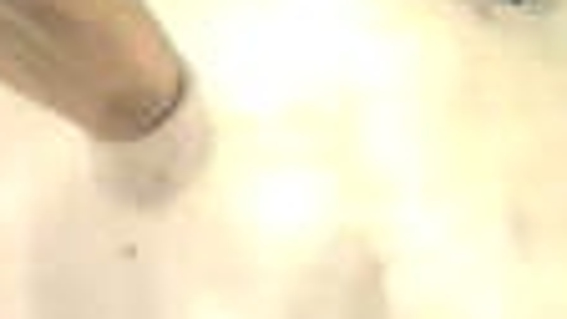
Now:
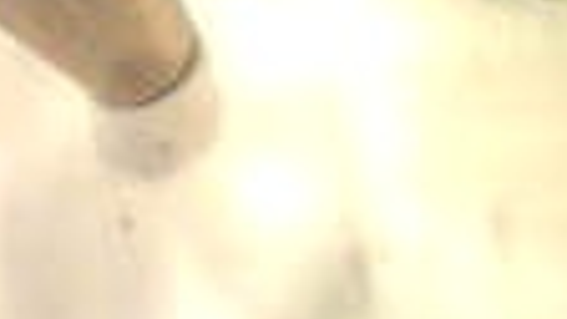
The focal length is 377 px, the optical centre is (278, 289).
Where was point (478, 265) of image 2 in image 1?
[479, 269]
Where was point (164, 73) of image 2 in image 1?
[155, 104]
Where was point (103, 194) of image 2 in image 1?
[107, 224]
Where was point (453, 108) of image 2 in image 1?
[444, 113]
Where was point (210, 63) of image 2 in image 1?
[201, 89]
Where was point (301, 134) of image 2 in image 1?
[294, 151]
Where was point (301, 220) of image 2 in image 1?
[300, 236]
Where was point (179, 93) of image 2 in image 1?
[172, 122]
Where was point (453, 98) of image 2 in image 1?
[443, 103]
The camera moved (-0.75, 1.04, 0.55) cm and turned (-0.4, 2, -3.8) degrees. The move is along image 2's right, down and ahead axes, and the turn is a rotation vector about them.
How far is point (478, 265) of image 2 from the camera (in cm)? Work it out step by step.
In image 1: (479, 269)
Lens distortion: too large to triangulate
Depth by eye: about 26.0 cm
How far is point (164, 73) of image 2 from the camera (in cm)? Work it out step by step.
In image 1: (155, 104)
Lens distortion: too large to triangulate
Depth by eye: about 24.5 cm
